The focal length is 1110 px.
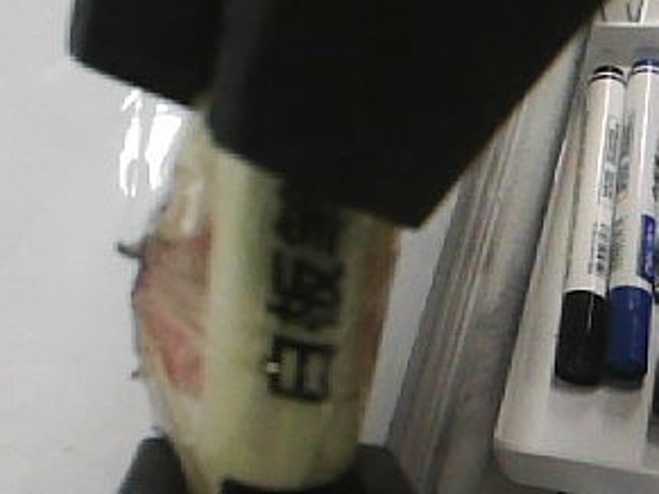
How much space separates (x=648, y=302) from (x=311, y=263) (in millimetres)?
347

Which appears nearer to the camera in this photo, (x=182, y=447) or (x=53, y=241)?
(x=182, y=447)

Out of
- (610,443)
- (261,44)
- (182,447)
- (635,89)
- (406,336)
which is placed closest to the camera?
(261,44)

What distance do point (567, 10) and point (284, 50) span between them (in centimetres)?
2.1

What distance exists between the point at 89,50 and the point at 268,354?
0.033 metres

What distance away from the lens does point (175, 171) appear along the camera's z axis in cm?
10.0

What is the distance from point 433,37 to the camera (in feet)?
0.265

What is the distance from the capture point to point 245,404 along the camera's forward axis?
0.094 meters

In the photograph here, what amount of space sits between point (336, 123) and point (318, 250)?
1.2 cm

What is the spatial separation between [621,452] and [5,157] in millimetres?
256

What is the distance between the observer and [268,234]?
3.53 inches

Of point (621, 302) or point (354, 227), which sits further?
point (621, 302)

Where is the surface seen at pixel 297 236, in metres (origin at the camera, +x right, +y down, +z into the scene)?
(-0.003, -0.001, 0.090)

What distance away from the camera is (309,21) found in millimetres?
79

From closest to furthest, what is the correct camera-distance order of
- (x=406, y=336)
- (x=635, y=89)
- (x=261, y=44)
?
(x=261, y=44), (x=406, y=336), (x=635, y=89)

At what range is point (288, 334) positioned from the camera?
0.092 metres

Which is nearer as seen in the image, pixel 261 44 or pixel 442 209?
pixel 261 44

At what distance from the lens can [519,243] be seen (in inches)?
9.83

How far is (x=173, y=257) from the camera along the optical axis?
0.100m

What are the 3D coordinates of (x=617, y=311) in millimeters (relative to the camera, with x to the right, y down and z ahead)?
(105, 23, 416)

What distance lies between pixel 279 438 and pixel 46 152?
12.9cm

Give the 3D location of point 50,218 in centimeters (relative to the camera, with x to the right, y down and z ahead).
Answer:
(-5.2, -0.5, 20.5)

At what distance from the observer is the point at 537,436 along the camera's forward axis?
400mm
